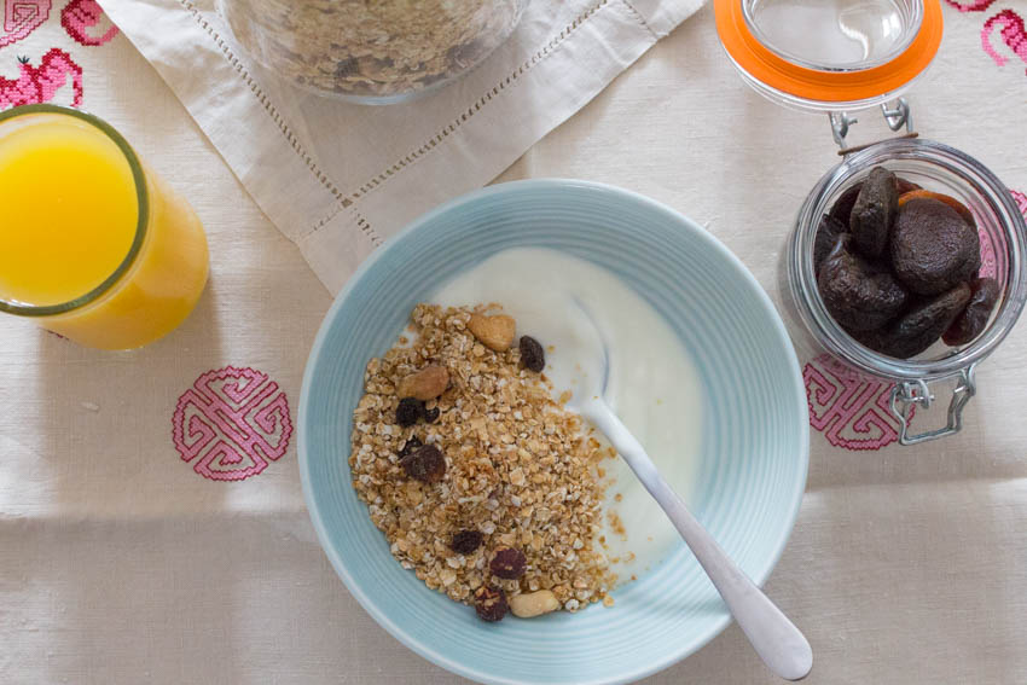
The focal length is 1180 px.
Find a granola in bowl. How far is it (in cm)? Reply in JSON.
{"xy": [480, 469], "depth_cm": 40.1}
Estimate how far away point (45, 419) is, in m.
0.437
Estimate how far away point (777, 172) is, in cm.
44.3
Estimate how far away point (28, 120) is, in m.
0.394
